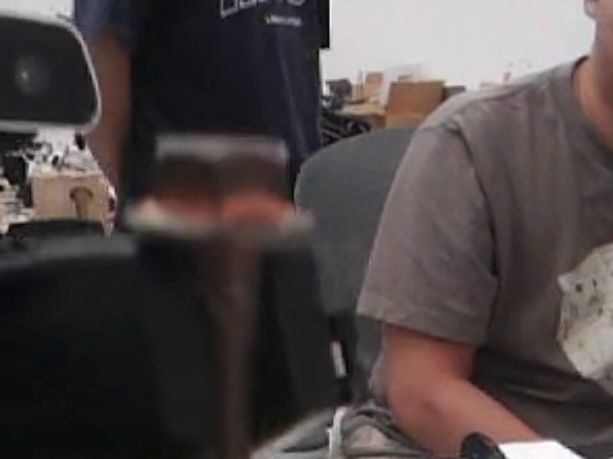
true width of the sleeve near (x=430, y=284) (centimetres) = 10.7
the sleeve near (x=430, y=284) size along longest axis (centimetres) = 17.8
